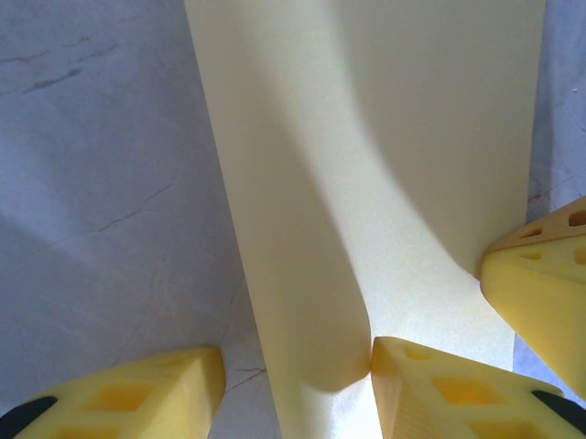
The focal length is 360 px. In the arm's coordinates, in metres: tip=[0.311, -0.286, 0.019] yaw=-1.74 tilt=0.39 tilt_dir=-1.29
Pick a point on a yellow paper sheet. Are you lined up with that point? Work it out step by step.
Yellow paper sheet: pixel (371, 121)
Spot straight below the gripper: (289, 355)
Gap right in the picture ≈ 0.019 m
Gap up in the picture ≈ 0.059 m
Picture right, in the arm's axes = (cos(yaw), sin(yaw)) = (cos(-1.74), sin(-1.74)) = (-0.168, -0.986)
Picture up, in the arm's axes = (-sin(yaw), cos(yaw)) = (0.986, -0.168)
Move = gap right × picture right + gap up × picture up = 0.019 × (-0.168, -0.986) + 0.059 × (0.986, -0.168) = (0.055, -0.029) m
New position = tip + move = (0.311, -0.286) + (0.055, -0.029) = (0.366, -0.315) m
Length of the move = √(0.055² + (-0.029)²) = 0.062 m
Lined up (within 0.02 m)? 0.062 ≥ 0.02, so no
